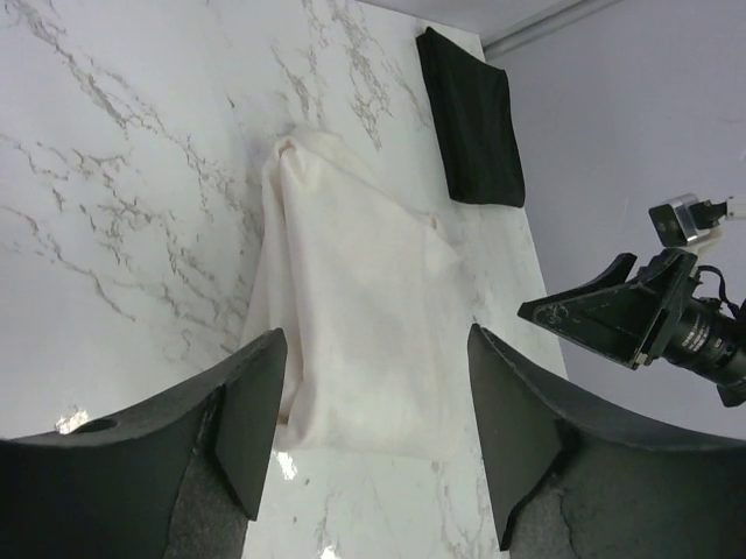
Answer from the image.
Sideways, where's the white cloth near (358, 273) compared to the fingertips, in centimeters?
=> 1.2 centimeters left
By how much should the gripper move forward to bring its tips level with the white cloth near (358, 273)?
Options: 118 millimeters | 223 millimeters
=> 118 millimeters
